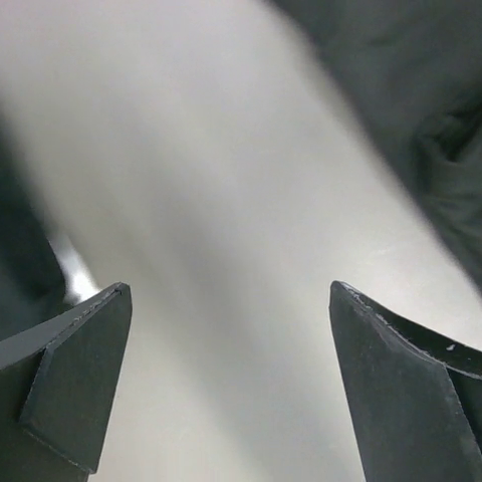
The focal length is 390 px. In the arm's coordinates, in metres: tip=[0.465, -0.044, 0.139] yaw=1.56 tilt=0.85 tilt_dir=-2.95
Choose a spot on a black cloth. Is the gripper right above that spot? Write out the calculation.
Black cloth: pixel (438, 75)
Where the gripper would land: (269, 262)
Offset right in the image ≈ 0.097 m
Offset up in the image ≈ 0.107 m
Image right, in the arm's axes = (cos(yaw), sin(yaw)) = (cos(1.56), sin(1.56)) = (0.011, 1.000)
Image up, in the arm's axes = (-sin(yaw), cos(yaw)) = (-1.000, 0.011)
Move = offset right × image right + offset up × image up = 0.097 × (0.011, 1.000) + 0.107 × (-1.000, 0.011) = (-0.106, 0.098) m
Target = tip + move = (0.465, -0.044) + (-0.106, 0.098) = (0.359, 0.054) m
Length of the move = √((-0.106)² + 0.098²) = 0.144 m
Lined up (within 0.02 m)? 0.144 ≥ 0.02, so no
